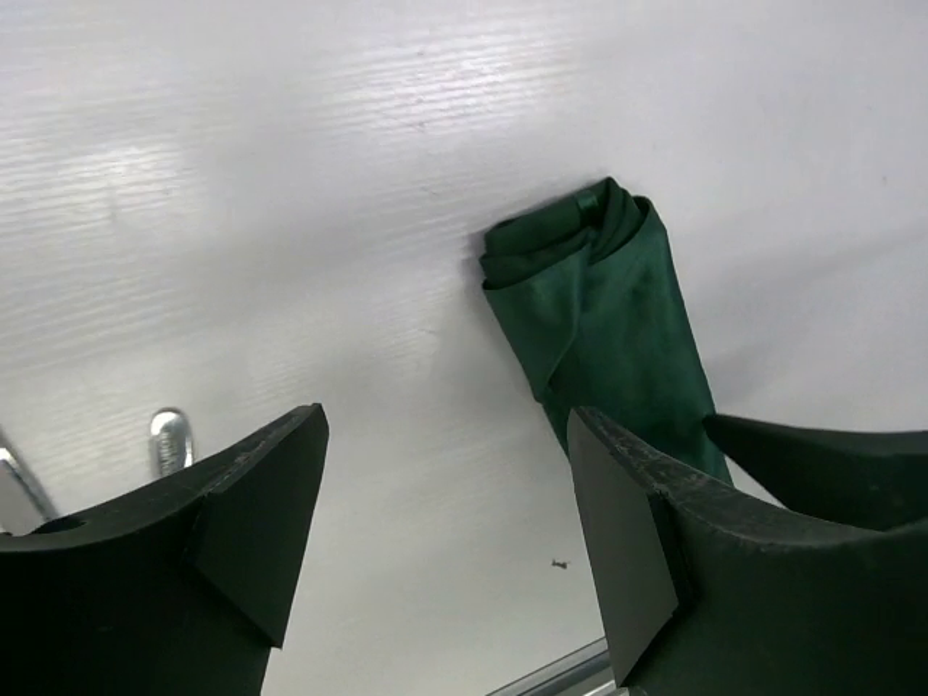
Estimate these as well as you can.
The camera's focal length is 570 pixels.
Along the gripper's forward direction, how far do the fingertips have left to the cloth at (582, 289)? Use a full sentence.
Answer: The forward distance from the fingertips along the gripper's pointing direction to the cloth at (582, 289) is 9.4 centimetres.
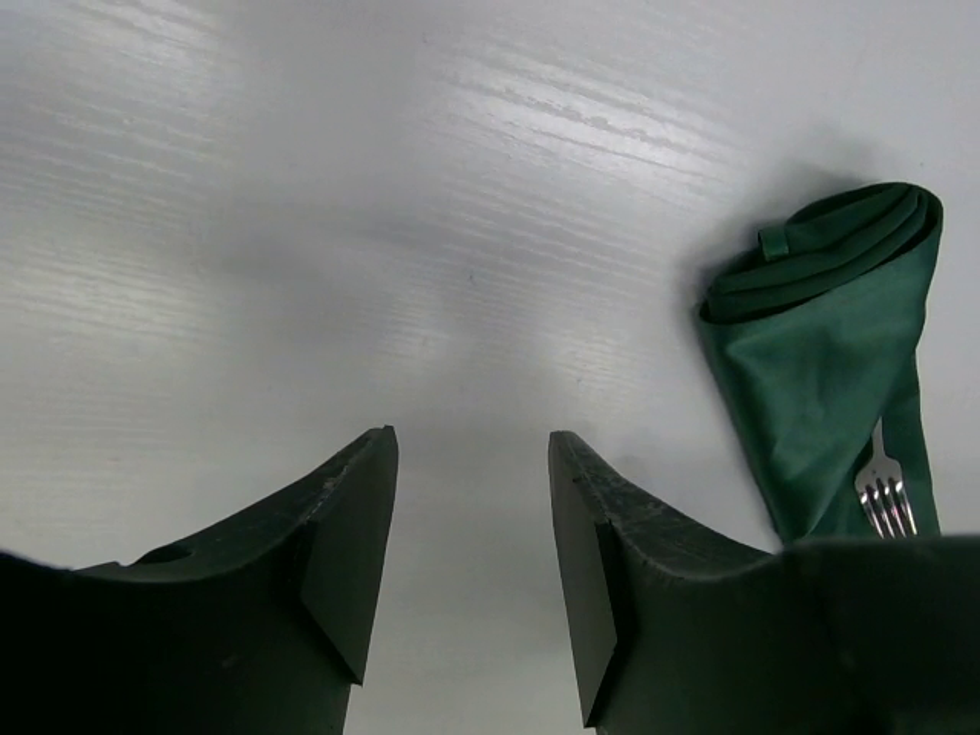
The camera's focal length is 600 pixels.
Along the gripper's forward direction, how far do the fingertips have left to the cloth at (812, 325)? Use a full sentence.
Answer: The forward distance from the fingertips along the gripper's pointing direction to the cloth at (812, 325) is 7.3 centimetres.
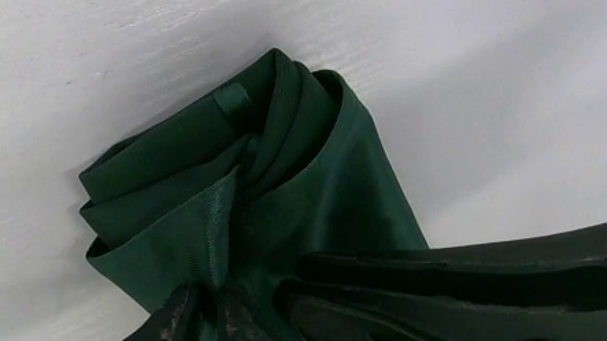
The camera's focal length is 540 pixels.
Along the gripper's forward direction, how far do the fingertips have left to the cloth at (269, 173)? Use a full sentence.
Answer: The forward distance from the fingertips along the gripper's pointing direction to the cloth at (269, 173) is 2.6 centimetres.
